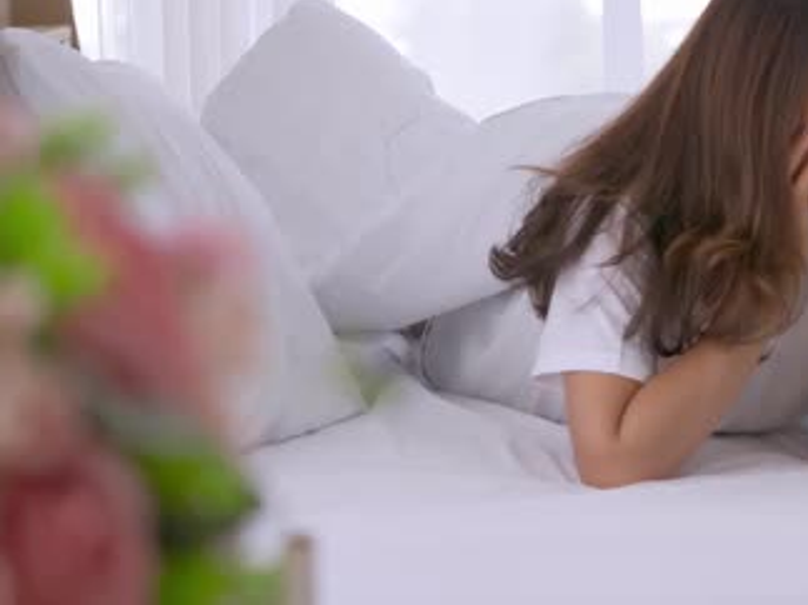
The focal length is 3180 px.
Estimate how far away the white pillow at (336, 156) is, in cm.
328.0
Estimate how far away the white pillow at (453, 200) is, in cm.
307.7
